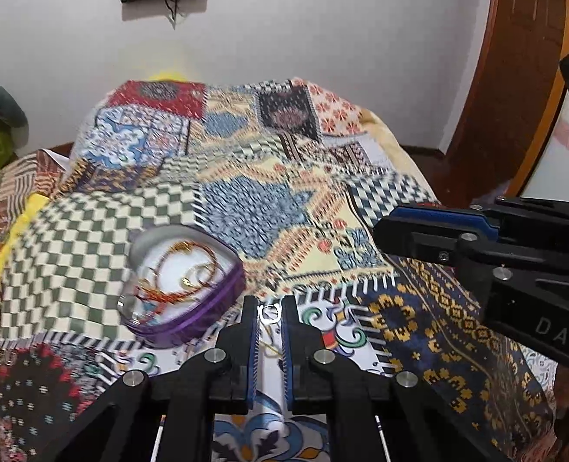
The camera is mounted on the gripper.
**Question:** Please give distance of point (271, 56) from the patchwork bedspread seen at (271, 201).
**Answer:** The distance is about 49.1 inches.

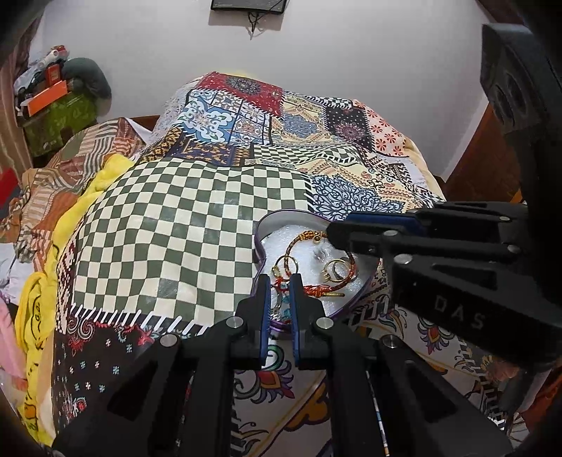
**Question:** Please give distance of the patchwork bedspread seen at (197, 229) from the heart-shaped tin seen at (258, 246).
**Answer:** The distance is about 2.5 inches.

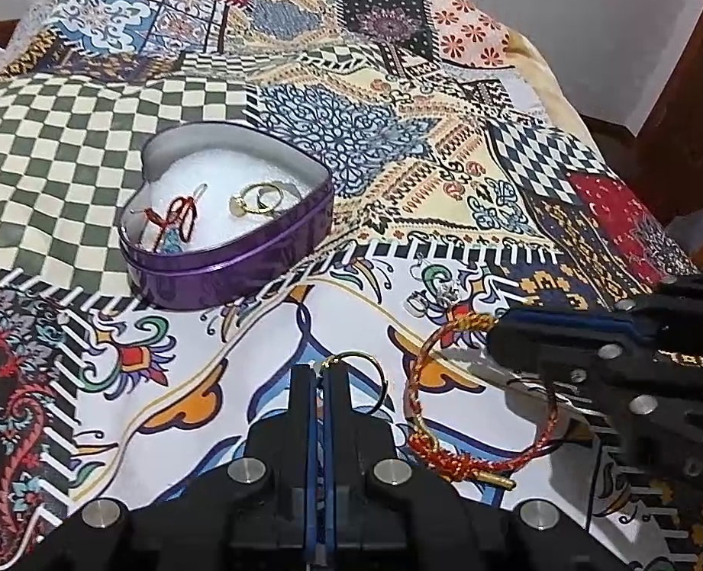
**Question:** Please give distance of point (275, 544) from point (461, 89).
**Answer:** The distance is about 19.2 inches.

